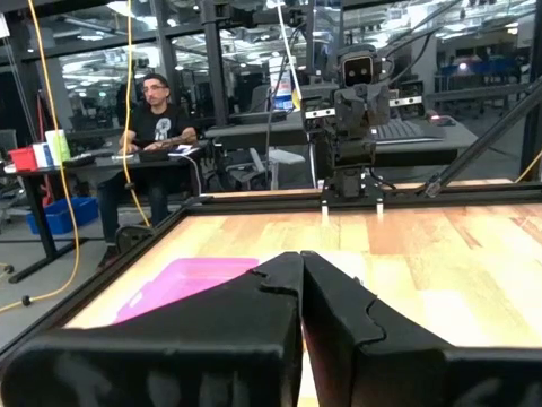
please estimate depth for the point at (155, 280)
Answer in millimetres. 471 millimetres
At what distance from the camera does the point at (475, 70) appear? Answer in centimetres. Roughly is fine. 290 centimetres
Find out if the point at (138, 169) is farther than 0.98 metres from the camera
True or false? True
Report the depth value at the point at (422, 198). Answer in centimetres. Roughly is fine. 72 centimetres
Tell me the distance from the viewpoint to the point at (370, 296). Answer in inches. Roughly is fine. 3 inches
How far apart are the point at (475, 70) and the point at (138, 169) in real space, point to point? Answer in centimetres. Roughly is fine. 263 centimetres
